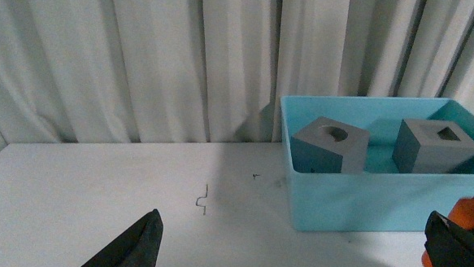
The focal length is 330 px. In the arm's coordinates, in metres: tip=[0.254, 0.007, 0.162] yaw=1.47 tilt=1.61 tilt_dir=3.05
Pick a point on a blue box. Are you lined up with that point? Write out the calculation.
Blue box: pixel (380, 199)
Going straight down, the gripper lands: below the picture
Offset right in the picture ≈ 0.150 m
Offset up in the picture ≈ 0.248 m
Picture right, in the arm's axes = (cos(yaw), sin(yaw)) = (cos(1.47), sin(1.47)) = (0.101, 0.995)
Picture up, in the arm's axes = (-sin(yaw), cos(yaw)) = (-0.995, 0.101)
Move = offset right × picture right + offset up × picture up = 0.150 × (0.101, 0.995) + 0.248 × (-0.995, 0.101) = (-0.232, 0.174) m
Target = tip + move = (0.254, 0.007) + (-0.232, 0.174) = (0.022, 0.181) m
Distance to move = √((-0.232)² + 0.174²) = 0.290 m
Lined up (within 0.02 m)? 0.290 ≥ 0.02, so no
